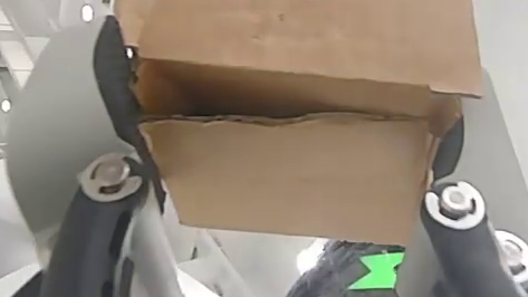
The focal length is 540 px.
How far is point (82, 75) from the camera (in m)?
0.10
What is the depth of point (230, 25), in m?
0.11
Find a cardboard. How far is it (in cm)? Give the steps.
Pixel: (295, 15)
Opposite edges: (133, 46), (479, 62)
Span in pixels = √((479 − 133)² + (62 − 46)²) = 346 px
Physical span ≈ 7.0 cm
Distance from the camera = focal length × physical span / span in pixels = 540 × 7.0 / 346 = 10.9 cm
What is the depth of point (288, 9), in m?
0.12
